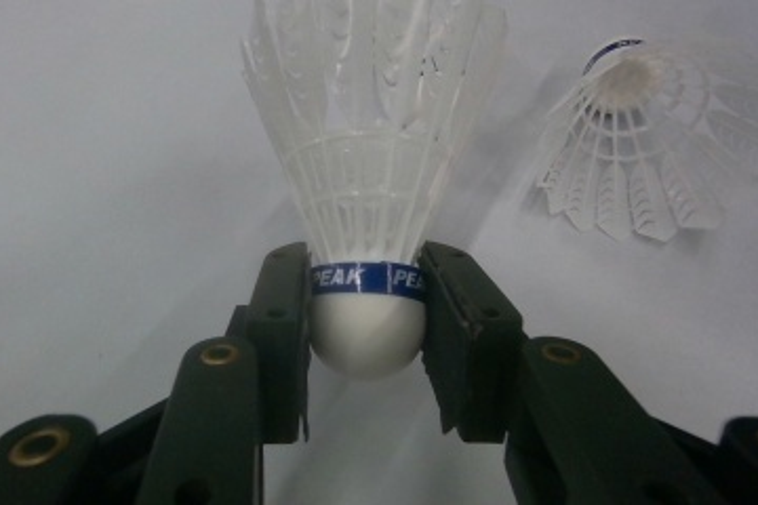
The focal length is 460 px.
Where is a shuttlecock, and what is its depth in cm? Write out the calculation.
Location: (653, 142)
Edge pixels: (649, 236), (655, 42)
Apparent size = sqrt((655 - 649)^2 + (236 - 42)^2) = 194 px
Actual size: about 6.8 cm
Depth = focal length * actual size / apparent size = 460 * 6.8 / 194 = 16.1 cm
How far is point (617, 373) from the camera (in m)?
0.13
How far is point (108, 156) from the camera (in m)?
0.17
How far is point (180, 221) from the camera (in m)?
0.15
